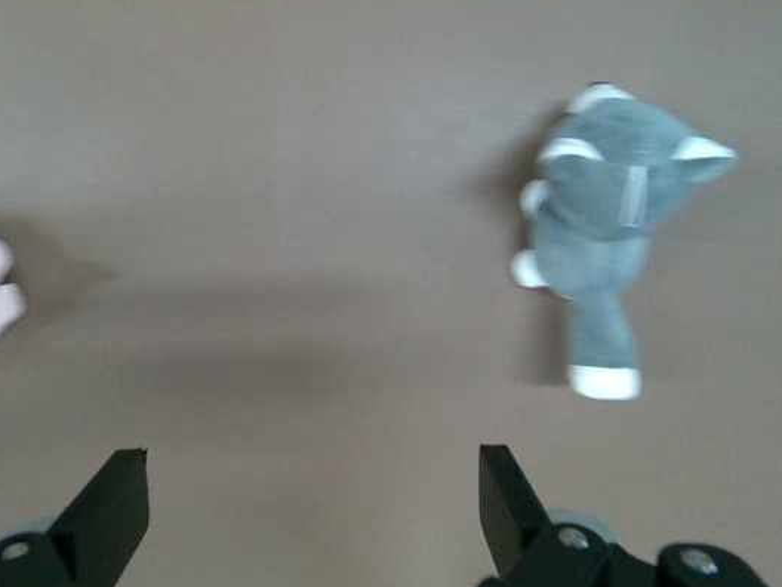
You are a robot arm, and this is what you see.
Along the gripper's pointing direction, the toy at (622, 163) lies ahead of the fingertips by 28.3 cm.
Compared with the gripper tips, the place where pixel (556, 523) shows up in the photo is lower.
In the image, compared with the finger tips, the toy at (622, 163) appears higher.
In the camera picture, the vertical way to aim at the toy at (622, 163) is up.
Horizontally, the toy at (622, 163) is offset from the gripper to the right.
